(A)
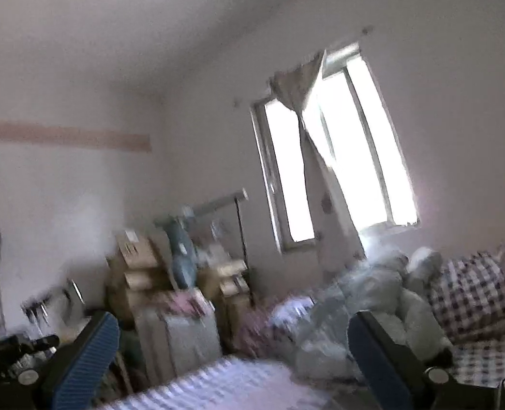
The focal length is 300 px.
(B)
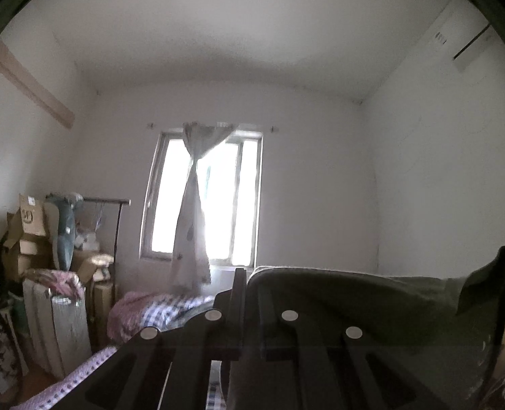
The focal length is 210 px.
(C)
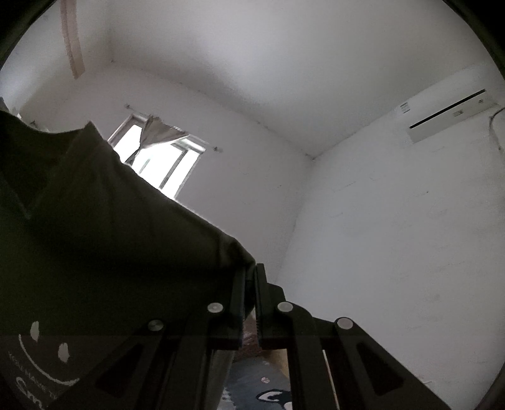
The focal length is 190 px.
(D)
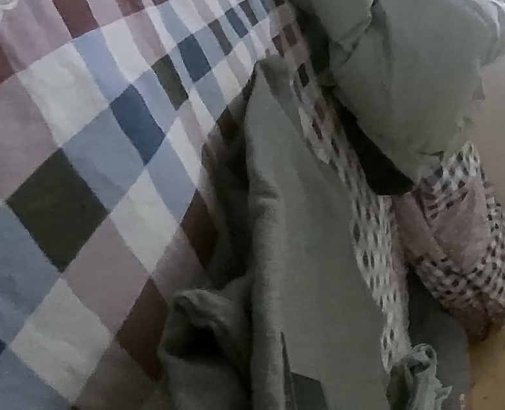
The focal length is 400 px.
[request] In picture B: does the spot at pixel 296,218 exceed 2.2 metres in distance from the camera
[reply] No
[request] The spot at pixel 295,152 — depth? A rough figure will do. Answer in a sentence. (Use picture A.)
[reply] The spot at pixel 295,152 is at a depth of 2.0 metres.
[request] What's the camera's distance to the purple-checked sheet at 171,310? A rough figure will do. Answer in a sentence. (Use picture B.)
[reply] Judging by eye, the purple-checked sheet at 171,310 is 1.1 metres from the camera.
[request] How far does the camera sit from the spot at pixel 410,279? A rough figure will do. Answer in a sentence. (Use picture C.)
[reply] From where the picture was taken, the spot at pixel 410,279 is about 0.6 metres away.
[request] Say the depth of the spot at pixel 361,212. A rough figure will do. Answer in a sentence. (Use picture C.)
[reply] The camera is separated from the spot at pixel 361,212 by 1.2 metres.
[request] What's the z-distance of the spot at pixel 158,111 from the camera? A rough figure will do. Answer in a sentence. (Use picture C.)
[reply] The depth of the spot at pixel 158,111 is 1.7 metres.
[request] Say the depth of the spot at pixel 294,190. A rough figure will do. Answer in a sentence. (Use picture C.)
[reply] The distance from the camera to the spot at pixel 294,190 is 2.1 metres.
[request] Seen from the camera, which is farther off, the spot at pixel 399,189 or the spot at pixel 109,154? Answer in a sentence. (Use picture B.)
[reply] Measured from the camera, the farther of the spot at pixel 399,189 and the spot at pixel 109,154 is the spot at pixel 109,154.
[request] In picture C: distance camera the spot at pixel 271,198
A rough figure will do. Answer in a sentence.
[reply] From the lens, the spot at pixel 271,198 is about 2.0 metres away.
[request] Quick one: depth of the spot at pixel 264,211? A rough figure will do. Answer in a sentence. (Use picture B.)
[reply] Seen from the camera, the spot at pixel 264,211 lies at a depth of 1.7 metres.
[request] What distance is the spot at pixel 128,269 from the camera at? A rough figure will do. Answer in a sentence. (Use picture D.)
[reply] The spot at pixel 128,269 lies at roughly 0.1 metres from the camera.
